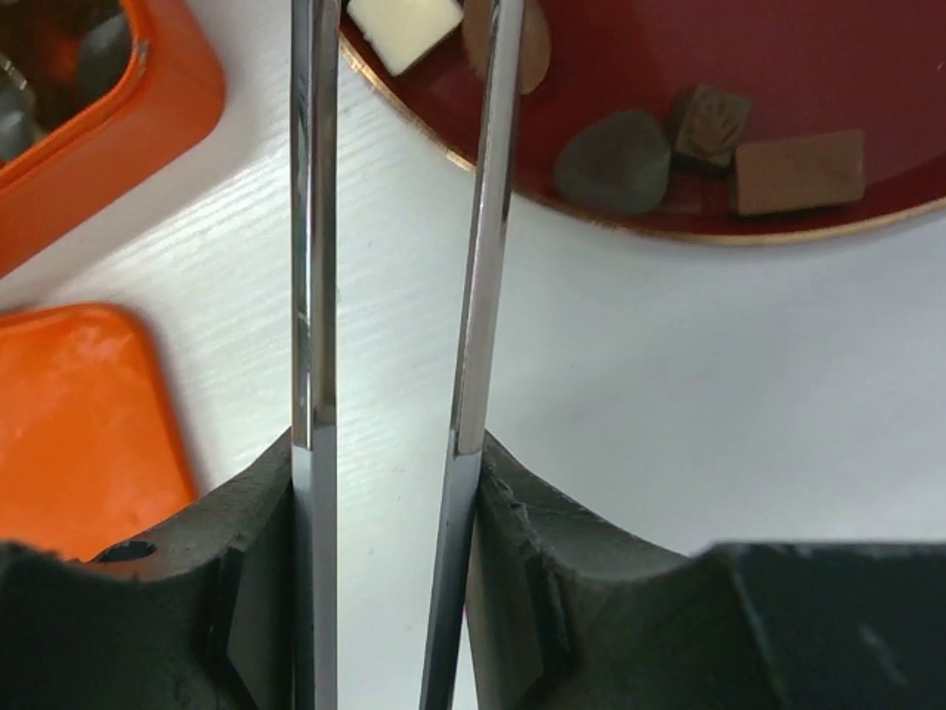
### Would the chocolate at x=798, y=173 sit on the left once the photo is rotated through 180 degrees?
yes

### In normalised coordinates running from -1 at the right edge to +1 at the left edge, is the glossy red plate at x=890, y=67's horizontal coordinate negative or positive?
negative

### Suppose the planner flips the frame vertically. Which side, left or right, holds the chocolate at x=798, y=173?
right

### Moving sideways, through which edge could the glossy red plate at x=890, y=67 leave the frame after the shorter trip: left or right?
right

